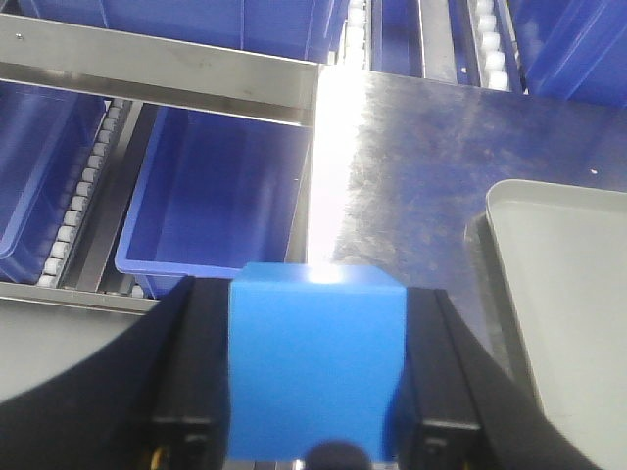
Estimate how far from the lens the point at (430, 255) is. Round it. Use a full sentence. From the viewpoint of this photo, the point at (430, 255) is 35 cm away.
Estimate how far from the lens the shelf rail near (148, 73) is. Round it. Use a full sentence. From the viewpoint of this photo, the shelf rail near (148, 73) is 53 cm away.
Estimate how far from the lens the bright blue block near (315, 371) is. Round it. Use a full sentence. From the viewpoint of this photo, the bright blue block near (315, 371) is 9 cm away.
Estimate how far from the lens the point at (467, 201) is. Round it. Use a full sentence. From the viewpoint of this photo, the point at (467, 201) is 39 cm away.
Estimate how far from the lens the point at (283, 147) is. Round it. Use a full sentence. From the viewpoint of this photo, the point at (283, 147) is 113 cm away.
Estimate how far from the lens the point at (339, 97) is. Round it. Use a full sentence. From the viewpoint of this photo, the point at (339, 97) is 45 cm away.
